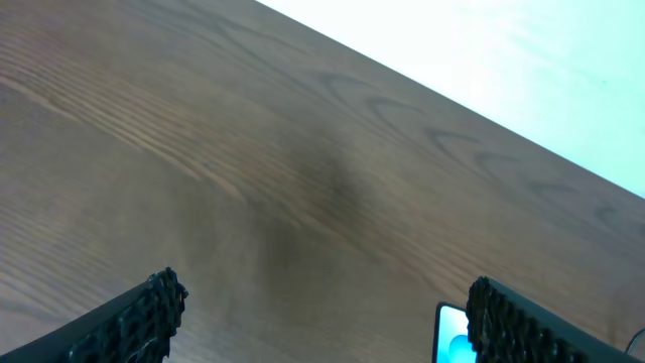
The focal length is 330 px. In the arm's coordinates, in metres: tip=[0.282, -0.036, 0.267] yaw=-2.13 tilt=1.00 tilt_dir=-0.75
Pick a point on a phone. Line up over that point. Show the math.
Phone: at (456, 321)
Going straight down, the gripper lands at: (242, 346)
Gap right in the image ≈ 0.252 m
Gap up in the image ≈ 0.034 m
Image right, in the arm's axes = (cos(yaw), sin(yaw)) = (cos(-2.13), sin(-2.13)) = (-0.531, -0.848)
Image up, in the arm's axes = (-sin(yaw), cos(yaw)) = (0.848, -0.531)
Move = gap right × image right + gap up × image up = 0.252 × (-0.531, -0.848) + 0.034 × (0.848, -0.531) = (-0.105, -0.232) m
Goal = tip + move = (0.282, -0.036) + (-0.105, -0.232) = (0.177, -0.268) m
Length of the move = √((-0.105)² + (-0.232)²) = 0.255 m
Lined up before moving (within 0.02 m)? 0.255 ≥ 0.02, so no
